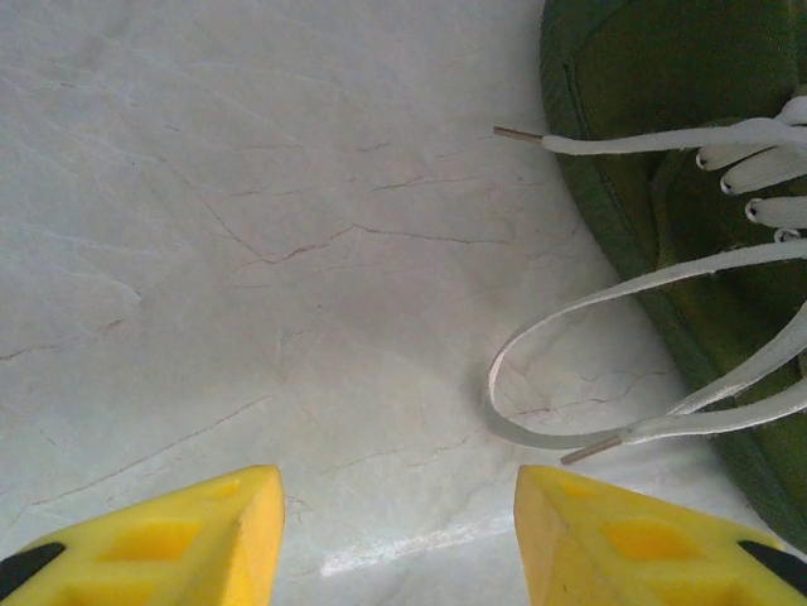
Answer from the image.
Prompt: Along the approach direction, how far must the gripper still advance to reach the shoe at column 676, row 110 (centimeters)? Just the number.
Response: 10.9

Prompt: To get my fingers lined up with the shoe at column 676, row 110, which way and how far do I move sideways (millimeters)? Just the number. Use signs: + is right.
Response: 94

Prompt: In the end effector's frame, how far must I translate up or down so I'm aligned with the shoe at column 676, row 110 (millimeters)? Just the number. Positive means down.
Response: -59

